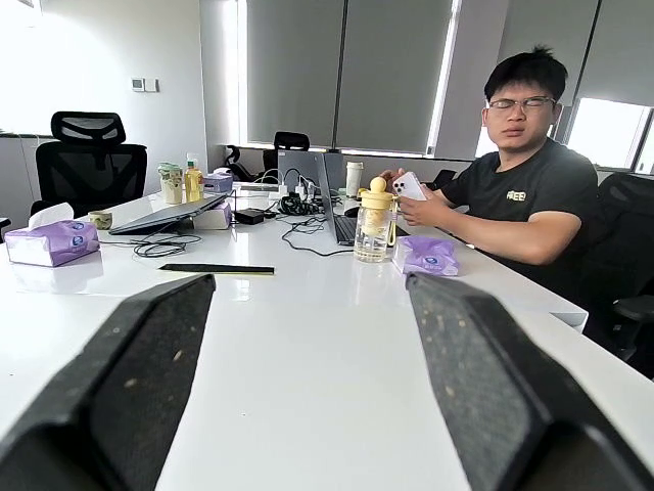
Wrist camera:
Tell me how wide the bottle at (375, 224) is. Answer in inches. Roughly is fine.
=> 3 inches
